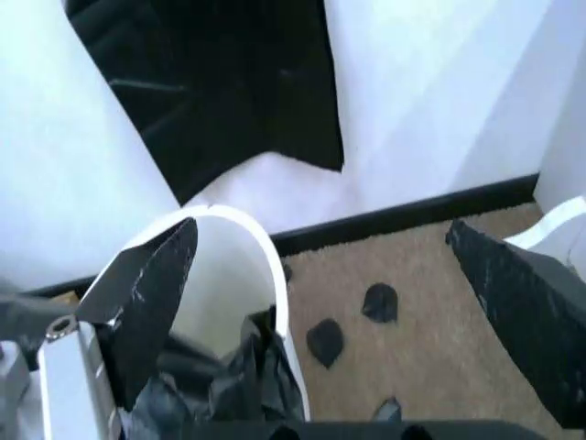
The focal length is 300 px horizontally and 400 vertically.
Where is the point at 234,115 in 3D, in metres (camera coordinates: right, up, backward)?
(-0.081, 0.118, -0.438)

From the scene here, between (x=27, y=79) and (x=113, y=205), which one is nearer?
(x=27, y=79)

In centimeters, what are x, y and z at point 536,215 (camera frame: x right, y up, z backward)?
(46.7, 0.9, -55.3)

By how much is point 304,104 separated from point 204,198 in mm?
262

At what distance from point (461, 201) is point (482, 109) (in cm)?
14.9

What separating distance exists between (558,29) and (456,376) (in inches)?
15.53

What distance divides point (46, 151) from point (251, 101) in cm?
37.9

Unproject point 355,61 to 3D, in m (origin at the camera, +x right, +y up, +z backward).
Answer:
(0.095, 0.173, -0.425)

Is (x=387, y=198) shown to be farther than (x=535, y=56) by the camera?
Yes

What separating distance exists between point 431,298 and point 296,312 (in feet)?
0.808

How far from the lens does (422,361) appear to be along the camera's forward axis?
0.474m

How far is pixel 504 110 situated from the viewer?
1.532ft

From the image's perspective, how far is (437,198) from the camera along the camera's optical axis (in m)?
0.572

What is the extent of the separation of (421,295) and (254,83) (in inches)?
15.49

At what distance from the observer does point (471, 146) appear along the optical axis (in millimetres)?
505

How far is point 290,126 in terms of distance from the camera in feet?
1.413

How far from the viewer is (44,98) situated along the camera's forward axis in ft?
1.486

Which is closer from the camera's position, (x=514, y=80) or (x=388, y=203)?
(x=514, y=80)

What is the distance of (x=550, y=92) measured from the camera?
45.0cm

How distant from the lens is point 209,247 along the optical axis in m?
0.386

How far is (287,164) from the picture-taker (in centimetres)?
52.5
